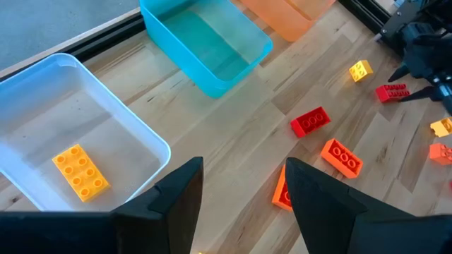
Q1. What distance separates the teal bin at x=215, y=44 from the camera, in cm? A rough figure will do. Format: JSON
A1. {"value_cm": 42}

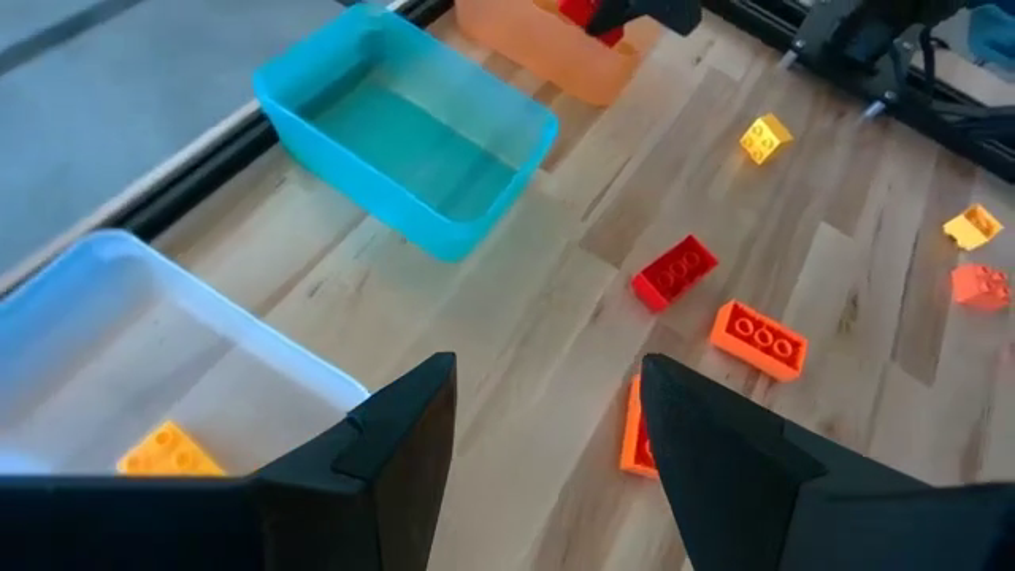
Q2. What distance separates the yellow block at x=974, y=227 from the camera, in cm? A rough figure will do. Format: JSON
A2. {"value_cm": 48}

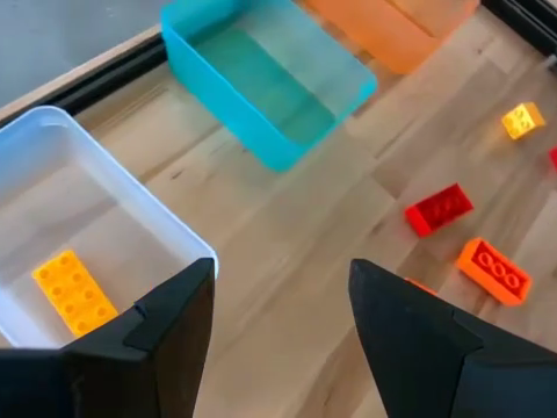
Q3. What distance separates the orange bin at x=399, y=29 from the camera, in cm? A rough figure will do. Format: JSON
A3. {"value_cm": 42}

